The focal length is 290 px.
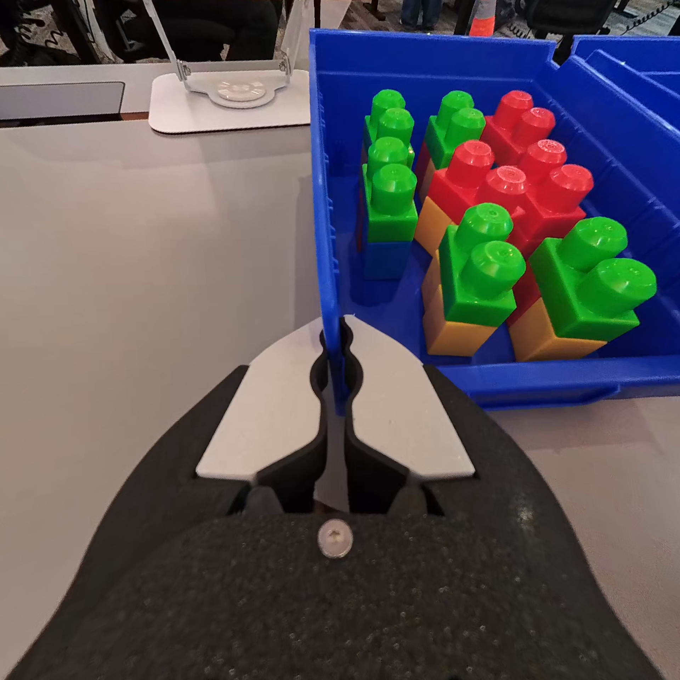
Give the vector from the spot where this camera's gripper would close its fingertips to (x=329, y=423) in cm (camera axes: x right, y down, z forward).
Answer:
(-0.5, 6.0, 3.0)

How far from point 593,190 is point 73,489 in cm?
38.0

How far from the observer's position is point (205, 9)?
3.556 ft

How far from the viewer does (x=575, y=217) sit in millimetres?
182

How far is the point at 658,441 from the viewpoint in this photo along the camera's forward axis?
7.00 inches

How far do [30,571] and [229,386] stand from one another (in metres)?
0.150

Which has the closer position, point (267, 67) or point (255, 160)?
point (255, 160)

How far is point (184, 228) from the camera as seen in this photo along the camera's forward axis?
25.3 centimetres

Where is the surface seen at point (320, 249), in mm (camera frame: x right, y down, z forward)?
(-8, -37, 117)

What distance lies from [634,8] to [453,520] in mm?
6396

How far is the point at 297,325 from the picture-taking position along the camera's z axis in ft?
0.681

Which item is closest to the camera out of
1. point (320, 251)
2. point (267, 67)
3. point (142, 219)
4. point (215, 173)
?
point (320, 251)

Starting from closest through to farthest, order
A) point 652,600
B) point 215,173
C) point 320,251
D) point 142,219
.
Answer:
point 320,251, point 652,600, point 142,219, point 215,173

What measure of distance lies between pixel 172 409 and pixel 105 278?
128 millimetres

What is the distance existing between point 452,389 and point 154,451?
0.263ft

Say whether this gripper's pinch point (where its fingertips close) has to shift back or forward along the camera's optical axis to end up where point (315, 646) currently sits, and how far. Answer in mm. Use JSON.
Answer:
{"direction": "back", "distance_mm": 105}

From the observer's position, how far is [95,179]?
0.281m

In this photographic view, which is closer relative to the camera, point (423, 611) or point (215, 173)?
point (423, 611)

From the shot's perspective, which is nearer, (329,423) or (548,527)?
(548,527)

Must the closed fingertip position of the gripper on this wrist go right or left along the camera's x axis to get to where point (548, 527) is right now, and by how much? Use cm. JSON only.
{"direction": "right", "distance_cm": 4.1}

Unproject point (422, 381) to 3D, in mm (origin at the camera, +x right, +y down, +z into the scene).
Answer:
(26, 13, 88)

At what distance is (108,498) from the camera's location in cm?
14.7

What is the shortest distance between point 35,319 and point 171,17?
155.0cm

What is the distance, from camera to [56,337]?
192 mm

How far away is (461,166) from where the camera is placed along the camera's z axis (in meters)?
0.188

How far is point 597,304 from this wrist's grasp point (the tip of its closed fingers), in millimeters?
133

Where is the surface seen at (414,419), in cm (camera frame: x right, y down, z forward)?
(2.0, 2.1, 7.6)
